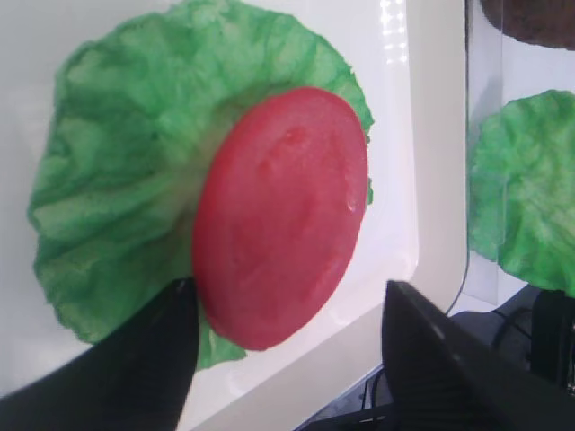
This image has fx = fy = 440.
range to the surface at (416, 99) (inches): 8.3
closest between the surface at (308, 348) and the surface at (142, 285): surface at (142, 285)
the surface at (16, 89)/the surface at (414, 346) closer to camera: surface at (414, 346)
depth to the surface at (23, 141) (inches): 4.8
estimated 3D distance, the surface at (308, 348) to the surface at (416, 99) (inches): 5.1
